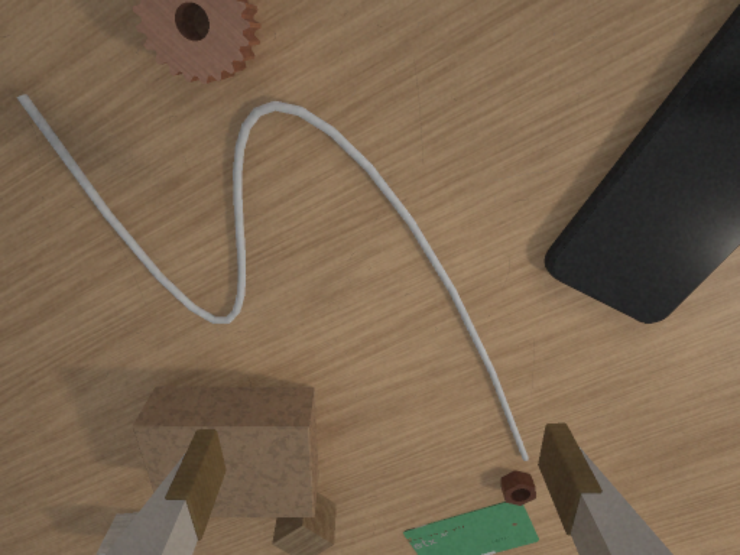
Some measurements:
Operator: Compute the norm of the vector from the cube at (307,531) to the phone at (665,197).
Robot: 26.1 centimeters.
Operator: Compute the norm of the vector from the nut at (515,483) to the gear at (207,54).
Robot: 28.2 centimeters.
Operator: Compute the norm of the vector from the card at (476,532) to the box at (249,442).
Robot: 18.9 centimeters.
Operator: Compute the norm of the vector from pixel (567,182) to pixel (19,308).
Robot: 26.8 centimeters.
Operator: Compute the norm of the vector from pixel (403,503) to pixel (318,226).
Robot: 20.6 centimeters.
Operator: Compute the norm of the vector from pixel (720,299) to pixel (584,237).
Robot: 9.1 centimeters.
